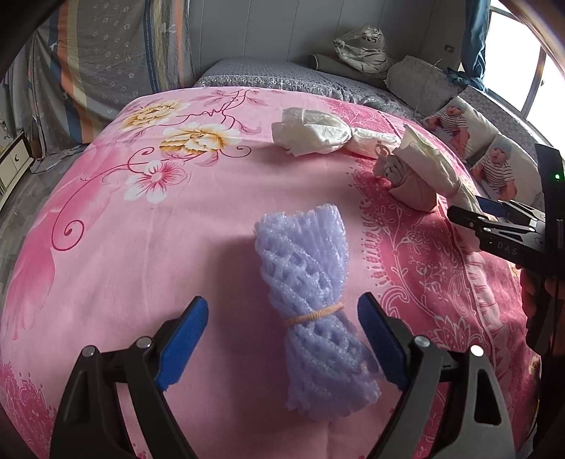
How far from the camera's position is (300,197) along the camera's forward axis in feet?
0.606

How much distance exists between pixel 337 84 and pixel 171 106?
1.224m

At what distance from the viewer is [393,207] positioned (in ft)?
0.674

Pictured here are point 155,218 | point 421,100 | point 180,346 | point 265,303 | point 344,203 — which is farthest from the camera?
point 421,100

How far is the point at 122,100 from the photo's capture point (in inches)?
41.14

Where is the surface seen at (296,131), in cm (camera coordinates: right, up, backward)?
(1.4, 11.0, -20.0)

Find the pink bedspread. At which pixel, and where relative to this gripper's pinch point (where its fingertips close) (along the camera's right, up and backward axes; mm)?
[141, 247], offset (-103, 29, -4)

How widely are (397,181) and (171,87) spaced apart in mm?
1674

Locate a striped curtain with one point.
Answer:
[88,60]

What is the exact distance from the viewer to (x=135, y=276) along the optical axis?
121 millimetres

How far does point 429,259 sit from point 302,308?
0.148 meters

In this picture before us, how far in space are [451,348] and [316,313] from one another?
0.437ft

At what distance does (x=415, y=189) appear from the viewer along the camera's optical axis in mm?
189

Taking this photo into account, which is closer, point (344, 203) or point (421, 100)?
point (344, 203)

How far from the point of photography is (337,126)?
0.672ft

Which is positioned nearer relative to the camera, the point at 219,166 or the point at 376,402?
the point at 376,402

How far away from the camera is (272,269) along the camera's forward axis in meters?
0.115

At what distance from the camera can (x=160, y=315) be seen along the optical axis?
111 millimetres

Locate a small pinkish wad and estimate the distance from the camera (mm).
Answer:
(413, 187), 189 mm

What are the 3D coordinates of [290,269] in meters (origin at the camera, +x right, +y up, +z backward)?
(0.004, -0.015, -0.111)
